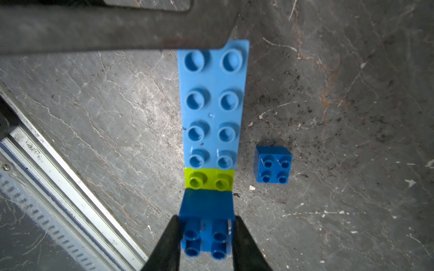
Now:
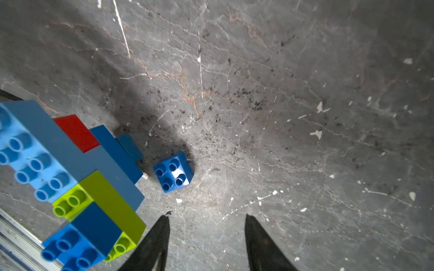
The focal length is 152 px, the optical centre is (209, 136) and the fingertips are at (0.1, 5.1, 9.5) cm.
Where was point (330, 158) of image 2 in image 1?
[405, 204]
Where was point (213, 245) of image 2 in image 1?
[260, 232]
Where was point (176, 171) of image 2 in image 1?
[285, 169]
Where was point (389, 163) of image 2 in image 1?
out of view
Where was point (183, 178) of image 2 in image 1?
[287, 177]
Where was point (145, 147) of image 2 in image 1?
[248, 127]
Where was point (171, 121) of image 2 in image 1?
[291, 114]
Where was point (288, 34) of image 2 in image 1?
out of view
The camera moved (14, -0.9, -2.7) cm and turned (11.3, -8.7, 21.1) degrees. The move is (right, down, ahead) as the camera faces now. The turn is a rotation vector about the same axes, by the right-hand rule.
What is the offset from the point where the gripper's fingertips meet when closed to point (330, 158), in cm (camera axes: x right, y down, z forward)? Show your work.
Match in image 1: (405, 204)
Lens distortion: small
Without the rotation = (405, 204) rotated by (-11.3, 8.7, -21.1) degrees = (527, 156)
Parallax in x = 527 - 330 = 197 px
Pixels from centre = 527 - 209 = 318 px
Depth = (focal length · move right - pixels from centre · move ahead) / parallax = (152 · 14 - 318 · (-2.7)) / 197 = (2128 - (-858.6)) / 197 = 2986.6 / 197 = 15.2 cm
Right of the camera = (x - centre x) · depth / focal length = (330 - 209) · 15.2 / 152 = 12.1 cm
Down from the camera = (y - centre y) · depth / focal length = (158 - 136) · 15.2 / 152 = 2.2 cm
From the fingertips = (right, down, depth) - fingertips = (12.1, 2.2, 15.2) - (0.1, 5.1, 9.5) = (12.0, -2.9, 5.7) cm
Between the fingers? no
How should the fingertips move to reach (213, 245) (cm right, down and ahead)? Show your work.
Match in image 1: (260, 232)
Lens distortion: small
Without the rotation = (260, 232) rotated by (-11.3, 8.7, -21.1) degrees = (344, 254)
Parallax in x = 344 - 213 = 131 px
Pixels from centre = 344 - 209 = 135 px
Depth = (focal length · move right - pixels from centre · move ahead) / parallax = (152 · 14 - 135 · (-2.7)) / 131 = (2128 - (-364.5)) / 131 = 2492.5 / 131 = 19.0 cm
Right of the camera ≈ 0.5 cm
Down from the camera ≈ 12.8 cm
From the fingertips = (right, down, depth) - fingertips = (0.5, 12.8, 19.0) - (0.1, 5.1, 9.5) = (0.4, 7.7, 9.5) cm
Between the fingers? no
